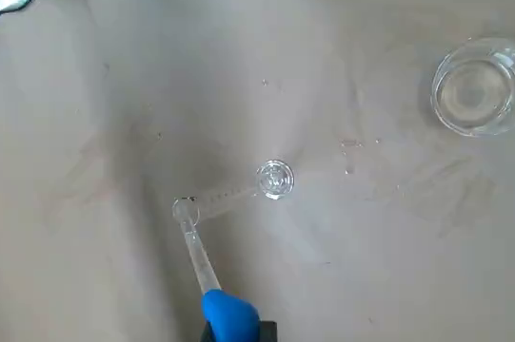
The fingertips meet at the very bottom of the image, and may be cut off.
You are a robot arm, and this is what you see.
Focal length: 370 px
**Question:** Please find the distance between the bulb at (231, 332) and the gripper's fingertips.
**Answer:** Distance from the fingertips to the bulb at (231, 332): 2.6 cm.

